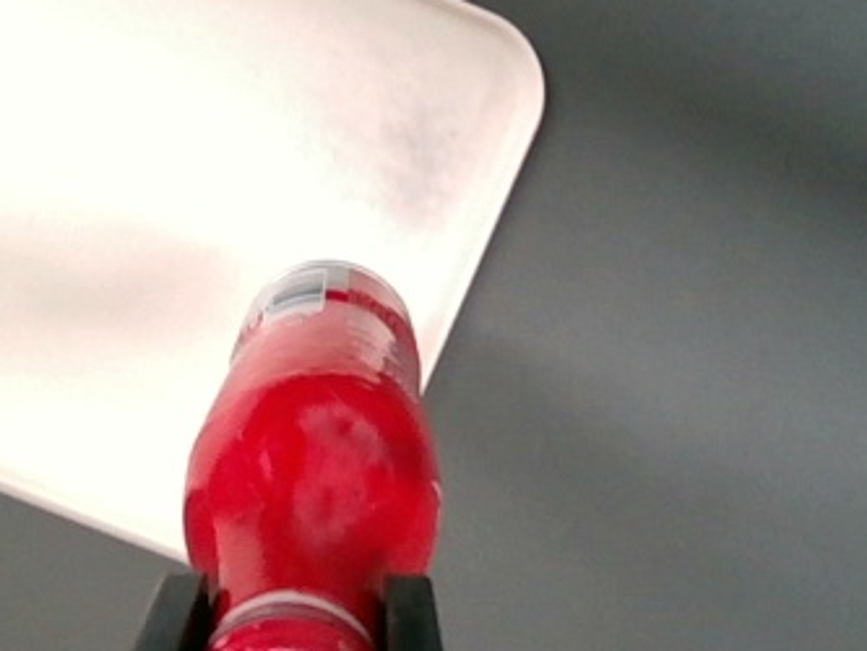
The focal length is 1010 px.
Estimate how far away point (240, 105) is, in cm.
42.3
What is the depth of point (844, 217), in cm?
43.5
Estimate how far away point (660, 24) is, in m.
0.421
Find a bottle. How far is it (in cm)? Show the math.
Position in the image: (313, 467)
Edges: (190, 560), (427, 562)
Apparent size = sqrt((427 - 190)^2 + (562 - 560)^2) = 237 px
Real size ≈ 3.9 cm
Distance = focal length * real size / apparent size = 1010 * 3.9 / 237 = 16.6 cm
